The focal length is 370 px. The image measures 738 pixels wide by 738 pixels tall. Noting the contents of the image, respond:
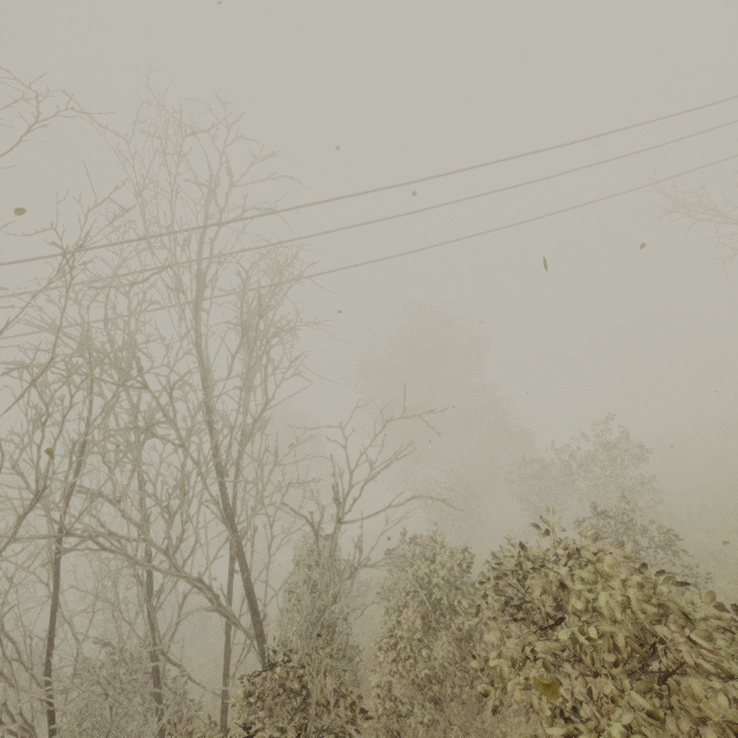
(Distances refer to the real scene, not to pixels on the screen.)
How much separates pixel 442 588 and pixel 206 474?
5.42m

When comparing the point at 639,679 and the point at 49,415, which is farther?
the point at 49,415

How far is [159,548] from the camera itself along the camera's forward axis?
6074 mm

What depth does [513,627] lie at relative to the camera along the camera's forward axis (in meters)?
4.47

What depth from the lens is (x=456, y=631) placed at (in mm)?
6543

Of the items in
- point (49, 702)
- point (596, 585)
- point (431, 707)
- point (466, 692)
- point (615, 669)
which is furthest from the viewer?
point (466, 692)

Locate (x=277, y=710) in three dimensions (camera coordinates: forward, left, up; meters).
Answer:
(5.21, 1.29, -4.83)

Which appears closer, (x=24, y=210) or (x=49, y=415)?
(x=24, y=210)

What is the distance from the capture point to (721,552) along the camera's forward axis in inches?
396

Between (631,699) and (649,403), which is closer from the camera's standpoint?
(631,699)

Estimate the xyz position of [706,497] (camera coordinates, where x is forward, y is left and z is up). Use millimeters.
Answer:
(14961, -13675, -5213)

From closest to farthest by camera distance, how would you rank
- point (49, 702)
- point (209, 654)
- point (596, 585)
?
point (596, 585)
point (49, 702)
point (209, 654)

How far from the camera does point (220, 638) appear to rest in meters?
17.7

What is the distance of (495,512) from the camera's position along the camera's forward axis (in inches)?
1136

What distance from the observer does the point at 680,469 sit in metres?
21.7

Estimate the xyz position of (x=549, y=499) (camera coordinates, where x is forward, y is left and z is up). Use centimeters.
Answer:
(1714, -838, -608)

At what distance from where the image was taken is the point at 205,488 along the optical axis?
628 cm

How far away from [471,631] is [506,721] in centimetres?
148

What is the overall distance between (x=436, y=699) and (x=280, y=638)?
10.4 feet

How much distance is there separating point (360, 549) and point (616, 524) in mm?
6118
